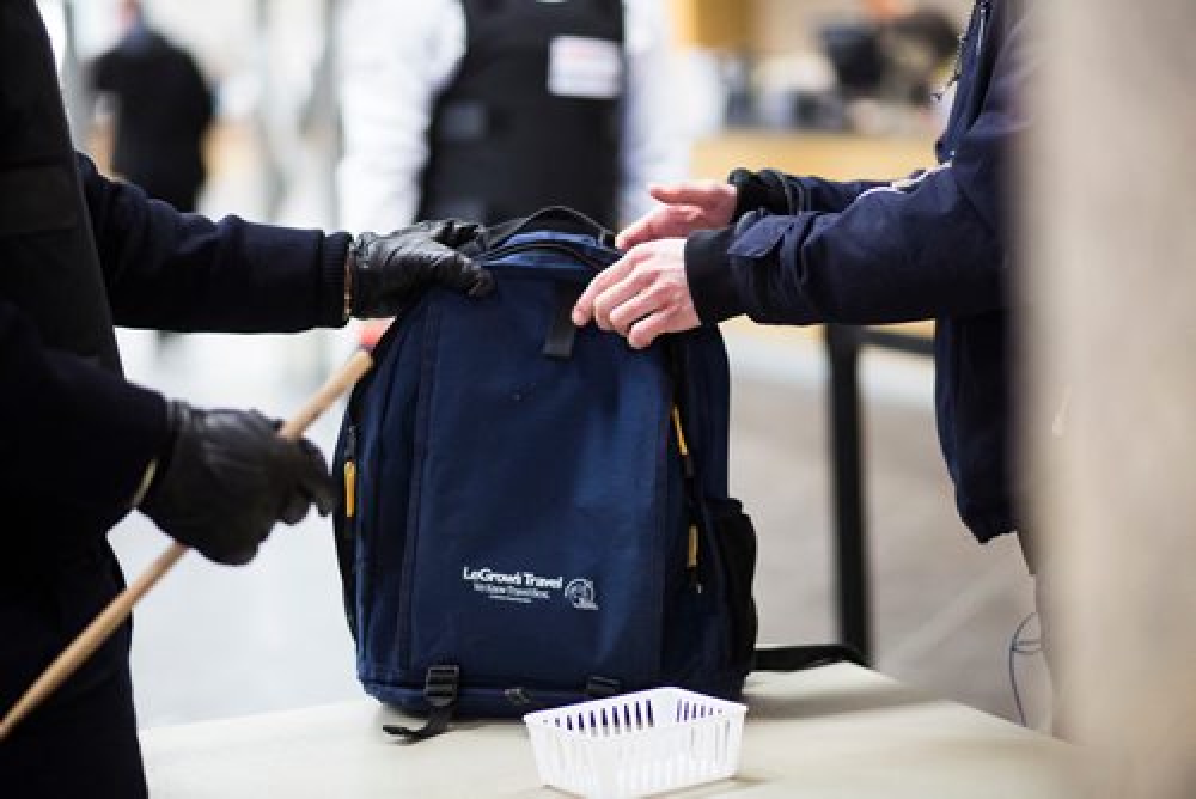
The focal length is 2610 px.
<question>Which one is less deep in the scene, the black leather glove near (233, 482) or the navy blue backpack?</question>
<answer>black leather glove</answer>
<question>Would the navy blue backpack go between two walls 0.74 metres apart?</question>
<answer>Yes</answer>
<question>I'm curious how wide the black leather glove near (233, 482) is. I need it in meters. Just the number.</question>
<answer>0.1</answer>
